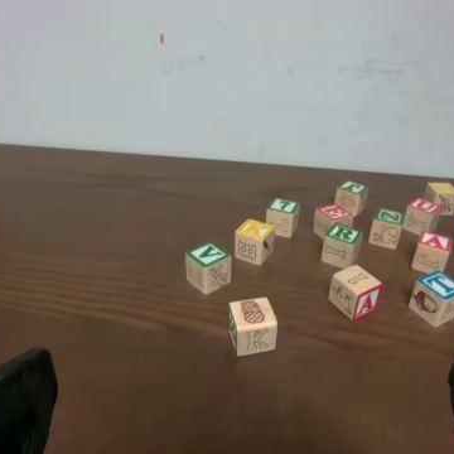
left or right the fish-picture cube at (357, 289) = right
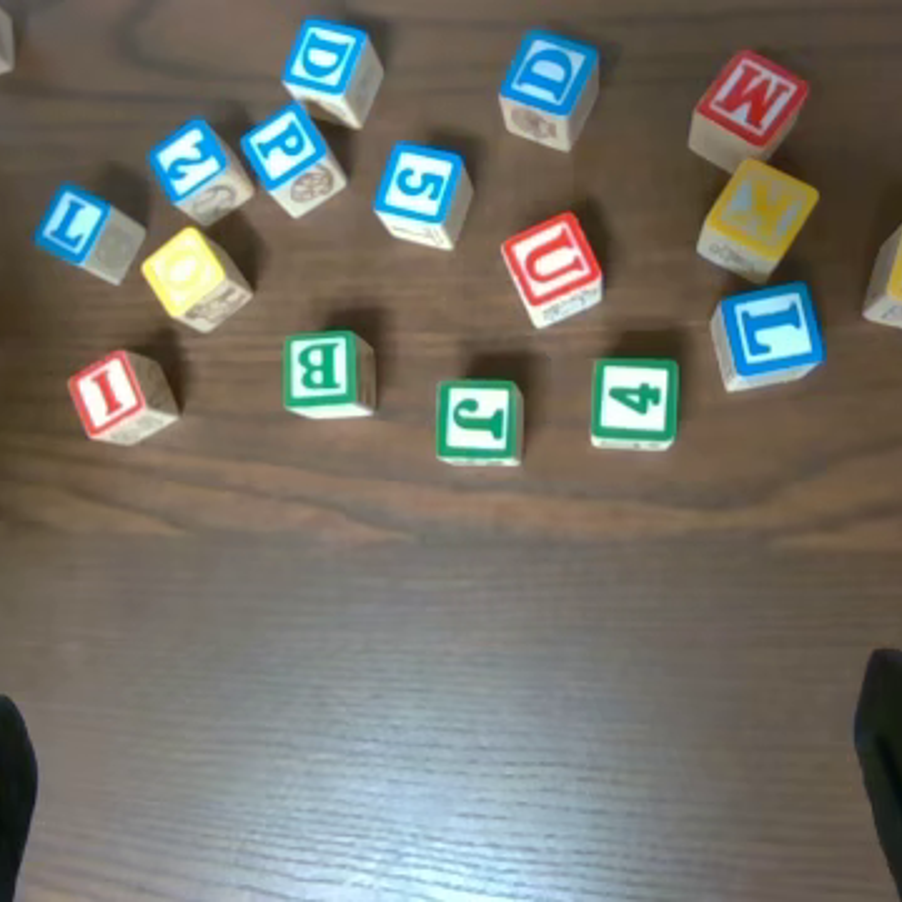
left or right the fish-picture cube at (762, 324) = right
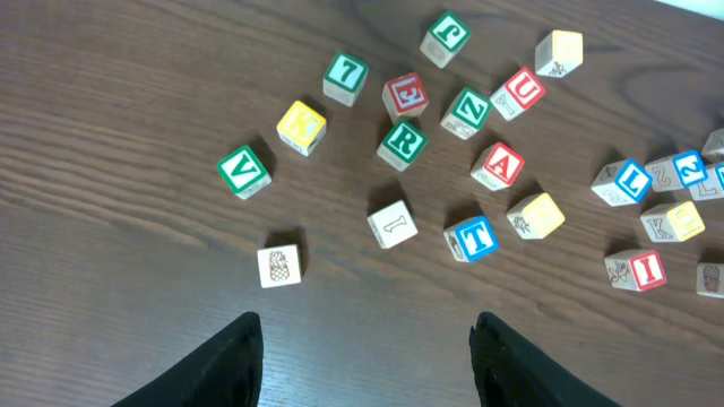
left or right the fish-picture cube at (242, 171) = left
